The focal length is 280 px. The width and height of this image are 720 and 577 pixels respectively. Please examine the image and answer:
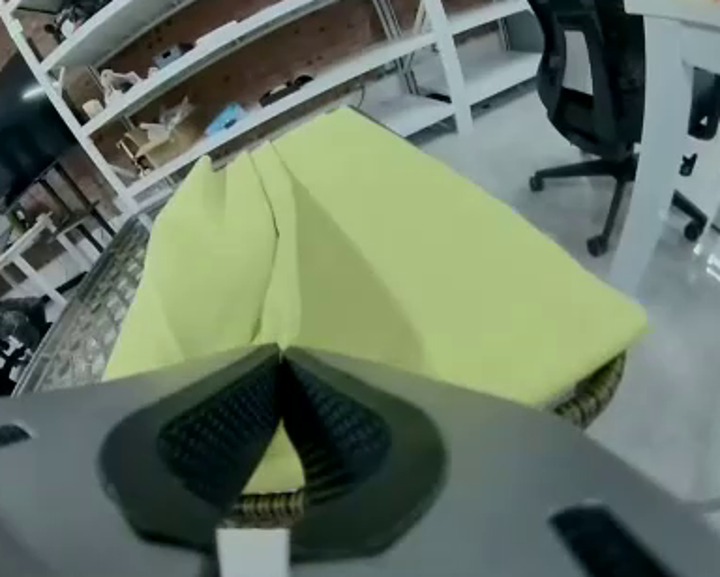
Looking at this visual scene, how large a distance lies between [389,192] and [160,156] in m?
1.437

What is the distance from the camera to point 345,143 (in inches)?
15.28

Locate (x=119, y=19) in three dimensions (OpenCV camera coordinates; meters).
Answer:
(-1.101, -1.245, 0.615)

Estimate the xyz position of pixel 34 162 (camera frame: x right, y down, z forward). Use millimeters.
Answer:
(-2000, -664, 897)

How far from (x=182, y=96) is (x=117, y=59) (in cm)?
54.6

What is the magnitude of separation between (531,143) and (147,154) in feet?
6.534

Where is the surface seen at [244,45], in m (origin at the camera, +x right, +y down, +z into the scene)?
(-0.669, -1.526, 1.253)

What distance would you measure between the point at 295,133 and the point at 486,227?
0.463 meters

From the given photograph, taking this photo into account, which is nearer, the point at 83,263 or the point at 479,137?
the point at 479,137

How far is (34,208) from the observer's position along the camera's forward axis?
133.3 centimetres

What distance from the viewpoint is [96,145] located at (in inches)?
50.67

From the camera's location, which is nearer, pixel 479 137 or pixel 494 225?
pixel 494 225

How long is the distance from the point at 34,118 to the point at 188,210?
1823mm

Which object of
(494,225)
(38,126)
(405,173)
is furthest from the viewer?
(38,126)

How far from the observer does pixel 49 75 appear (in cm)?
58.3

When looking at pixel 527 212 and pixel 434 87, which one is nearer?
pixel 527 212

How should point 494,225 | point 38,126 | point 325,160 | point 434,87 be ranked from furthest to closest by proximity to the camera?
point 434,87 > point 38,126 > point 325,160 > point 494,225

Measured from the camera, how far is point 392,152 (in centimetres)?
32.2

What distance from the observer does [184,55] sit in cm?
79.0

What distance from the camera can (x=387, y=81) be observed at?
168.4 cm

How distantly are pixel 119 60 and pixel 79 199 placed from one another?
41.03 inches

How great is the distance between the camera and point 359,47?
1491 mm

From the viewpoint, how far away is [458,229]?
217 mm
